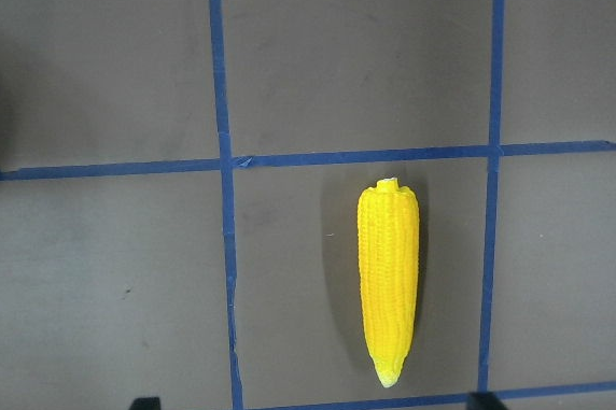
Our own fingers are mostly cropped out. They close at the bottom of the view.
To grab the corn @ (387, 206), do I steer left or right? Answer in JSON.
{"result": "right"}
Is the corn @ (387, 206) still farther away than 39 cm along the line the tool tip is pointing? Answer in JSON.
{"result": false}
